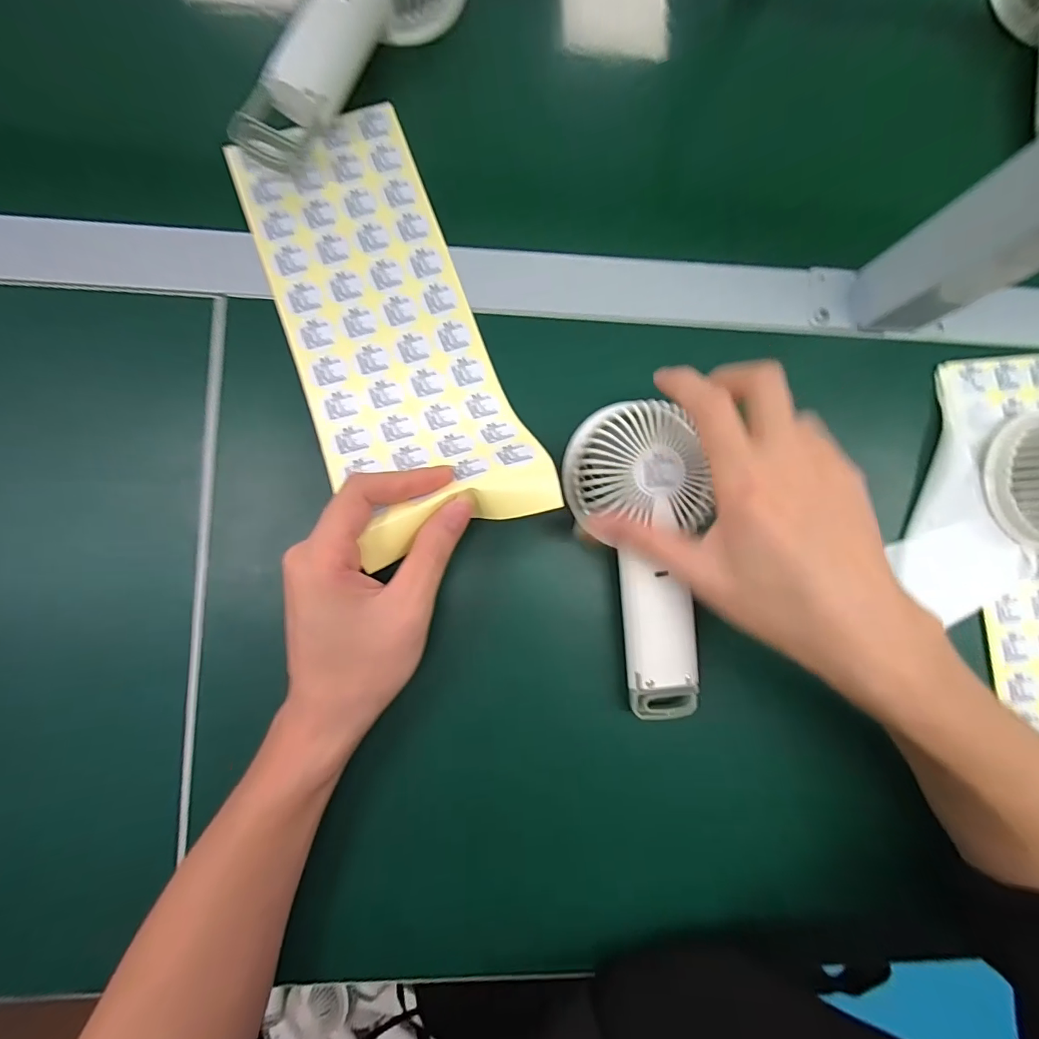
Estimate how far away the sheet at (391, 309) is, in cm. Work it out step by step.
Opposite edges: (349, 111), (493, 521)
Actual size ≈ 25.9 cm
Size in pixels = √((493 - 349)² + (521 - 111)²) = 435 px
Focal length ≈ 470 px
Distance = focal length · actual size / size in pixels = 470 · 25.9 / 435 = 28.0 cm
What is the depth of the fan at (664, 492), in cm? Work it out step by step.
Opposite edges: (599, 409), (693, 714)
Actual size ≈ 18.4 cm
Size in pixels = √((693 - 599)² + (714 - 409)²) = 319 px
Distance = focal length · actual size / size in pixels = 470 · 18.4 / 319 = 27.1 cm
